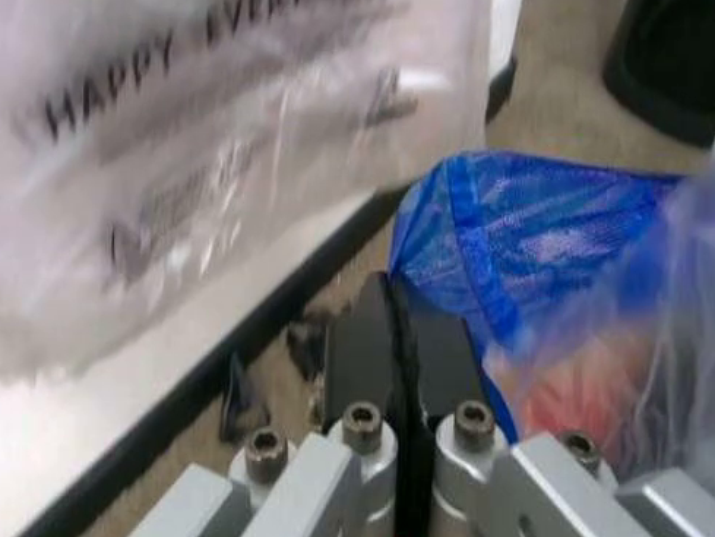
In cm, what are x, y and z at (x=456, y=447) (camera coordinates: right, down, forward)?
(1.9, 2.6, 9.1)

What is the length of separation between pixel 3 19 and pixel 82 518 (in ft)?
1.15

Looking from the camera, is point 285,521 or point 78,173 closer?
point 285,521

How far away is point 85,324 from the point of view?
10.50 inches

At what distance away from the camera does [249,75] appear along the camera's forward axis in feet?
0.94

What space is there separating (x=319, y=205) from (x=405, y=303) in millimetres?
220

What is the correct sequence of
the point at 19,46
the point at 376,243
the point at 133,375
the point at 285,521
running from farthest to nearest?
1. the point at 376,243
2. the point at 133,375
3. the point at 19,46
4. the point at 285,521

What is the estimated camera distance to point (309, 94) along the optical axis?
30.6cm

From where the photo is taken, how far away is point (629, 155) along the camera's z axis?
713 millimetres

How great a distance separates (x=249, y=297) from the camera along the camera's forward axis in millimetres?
487

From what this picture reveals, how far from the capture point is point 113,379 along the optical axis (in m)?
0.39

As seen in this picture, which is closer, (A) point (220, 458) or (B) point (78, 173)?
(B) point (78, 173)

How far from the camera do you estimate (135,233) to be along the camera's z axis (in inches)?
10.78

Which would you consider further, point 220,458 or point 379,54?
point 220,458

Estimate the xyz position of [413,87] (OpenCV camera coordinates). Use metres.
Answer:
(0.038, -0.093, 0.331)

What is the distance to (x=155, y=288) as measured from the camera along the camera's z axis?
0.29m

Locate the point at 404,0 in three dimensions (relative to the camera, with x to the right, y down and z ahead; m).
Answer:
(0.029, -0.125, 0.303)

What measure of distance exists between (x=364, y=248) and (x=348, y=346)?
1.635ft

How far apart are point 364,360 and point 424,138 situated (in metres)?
0.26

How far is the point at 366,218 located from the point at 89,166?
379 mm

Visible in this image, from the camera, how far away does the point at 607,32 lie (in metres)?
0.89

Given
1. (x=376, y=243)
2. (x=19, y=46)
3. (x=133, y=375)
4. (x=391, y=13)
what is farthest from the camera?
(x=376, y=243)

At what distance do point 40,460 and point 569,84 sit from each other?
0.83 metres
